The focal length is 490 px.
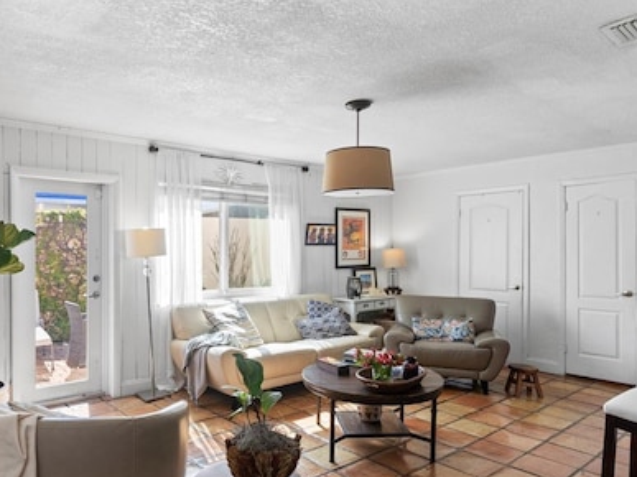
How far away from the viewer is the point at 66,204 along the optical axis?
163 inches

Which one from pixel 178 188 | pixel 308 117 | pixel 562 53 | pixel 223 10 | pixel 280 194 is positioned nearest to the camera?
pixel 223 10

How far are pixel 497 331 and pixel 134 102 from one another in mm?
4541

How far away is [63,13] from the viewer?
2073mm

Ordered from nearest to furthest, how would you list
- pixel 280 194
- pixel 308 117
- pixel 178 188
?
pixel 308 117
pixel 178 188
pixel 280 194

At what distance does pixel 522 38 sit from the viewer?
265 cm

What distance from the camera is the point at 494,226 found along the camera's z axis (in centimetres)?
627

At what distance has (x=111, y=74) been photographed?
283 cm

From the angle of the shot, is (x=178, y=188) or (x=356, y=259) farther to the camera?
(x=356, y=259)

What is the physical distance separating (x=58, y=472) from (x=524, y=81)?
10.8 feet

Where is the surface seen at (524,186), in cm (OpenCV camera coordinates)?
(231, -58, 603)

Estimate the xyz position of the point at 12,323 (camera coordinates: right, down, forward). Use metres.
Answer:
(-2.51, 0.69, 3.67)

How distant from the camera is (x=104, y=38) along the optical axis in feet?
7.70

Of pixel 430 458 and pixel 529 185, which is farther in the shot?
pixel 529 185

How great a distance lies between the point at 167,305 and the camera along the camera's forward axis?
4635 millimetres

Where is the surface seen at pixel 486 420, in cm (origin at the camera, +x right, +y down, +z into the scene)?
(134, 149, 416)

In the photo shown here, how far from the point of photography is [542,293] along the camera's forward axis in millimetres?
5916

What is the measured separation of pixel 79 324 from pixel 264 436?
128 inches

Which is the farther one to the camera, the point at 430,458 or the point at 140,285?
the point at 140,285

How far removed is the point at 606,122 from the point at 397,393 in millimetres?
2955

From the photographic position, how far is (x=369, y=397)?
10.3 ft

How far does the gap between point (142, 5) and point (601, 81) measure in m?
2.82

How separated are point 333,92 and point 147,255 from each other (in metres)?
2.10
